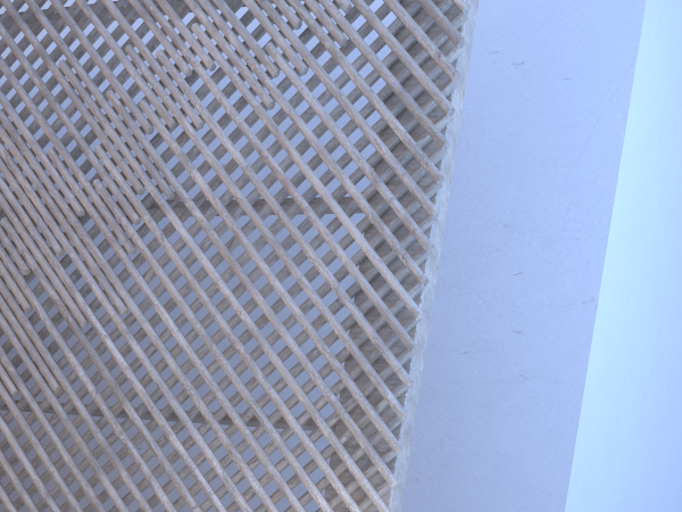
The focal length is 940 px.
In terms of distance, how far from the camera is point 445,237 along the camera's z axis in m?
4.61

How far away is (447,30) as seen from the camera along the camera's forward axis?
12.2ft

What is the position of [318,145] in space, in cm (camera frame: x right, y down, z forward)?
(-8, -35, 372)

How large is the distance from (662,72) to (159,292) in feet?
8.49

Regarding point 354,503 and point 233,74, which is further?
point 233,74

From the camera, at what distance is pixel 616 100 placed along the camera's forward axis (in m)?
4.50

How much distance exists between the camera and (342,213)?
359 cm

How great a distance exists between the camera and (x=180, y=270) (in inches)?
147

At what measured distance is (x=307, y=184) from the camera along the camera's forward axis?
16.7 feet

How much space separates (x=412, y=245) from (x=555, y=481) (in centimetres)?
116

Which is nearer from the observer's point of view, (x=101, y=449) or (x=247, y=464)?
(x=247, y=464)

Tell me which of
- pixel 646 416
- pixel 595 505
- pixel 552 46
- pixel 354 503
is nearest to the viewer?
pixel 354 503

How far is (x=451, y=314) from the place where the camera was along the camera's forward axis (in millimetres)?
4440

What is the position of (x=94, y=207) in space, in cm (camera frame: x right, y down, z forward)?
(-96, -17, 407)

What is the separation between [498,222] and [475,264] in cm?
19

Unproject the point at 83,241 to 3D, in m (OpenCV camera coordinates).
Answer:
(-0.99, -0.05, 3.96)

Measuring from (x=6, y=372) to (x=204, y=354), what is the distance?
2.79ft

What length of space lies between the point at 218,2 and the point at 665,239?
2.57 meters

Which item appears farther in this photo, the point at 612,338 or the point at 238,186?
the point at 612,338

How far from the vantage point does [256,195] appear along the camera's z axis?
3.82 meters

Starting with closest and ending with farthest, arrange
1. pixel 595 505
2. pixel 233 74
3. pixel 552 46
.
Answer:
pixel 233 74 → pixel 595 505 → pixel 552 46

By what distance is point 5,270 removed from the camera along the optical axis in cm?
404

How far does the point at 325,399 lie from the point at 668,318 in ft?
9.52
